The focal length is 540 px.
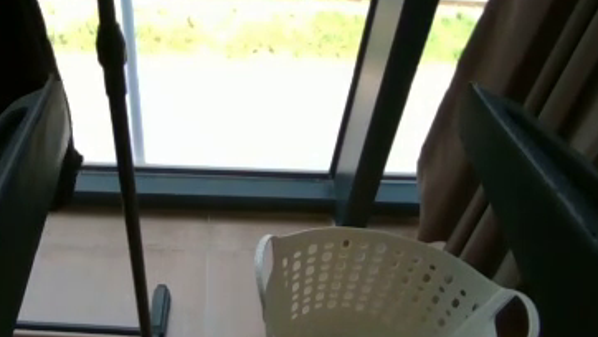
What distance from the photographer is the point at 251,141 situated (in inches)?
61.73

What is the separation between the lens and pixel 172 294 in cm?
122.2

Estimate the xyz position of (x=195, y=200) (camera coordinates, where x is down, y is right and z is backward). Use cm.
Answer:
(8.7, -27.9, -141.3)

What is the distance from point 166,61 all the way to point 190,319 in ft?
2.097

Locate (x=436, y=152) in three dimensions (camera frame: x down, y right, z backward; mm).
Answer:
(-37, 301, -1235)

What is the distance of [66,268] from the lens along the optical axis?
3.930 feet

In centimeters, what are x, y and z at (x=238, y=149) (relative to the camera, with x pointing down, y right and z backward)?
(-5.6, -18.4, -158.3)

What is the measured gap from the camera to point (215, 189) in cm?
145.1

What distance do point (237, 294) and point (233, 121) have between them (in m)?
0.500

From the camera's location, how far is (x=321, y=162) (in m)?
1.644

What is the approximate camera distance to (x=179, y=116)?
1.467 meters

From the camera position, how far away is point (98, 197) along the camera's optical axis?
1361mm

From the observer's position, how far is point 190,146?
61.12 inches

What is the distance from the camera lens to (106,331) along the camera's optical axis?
1109 millimetres
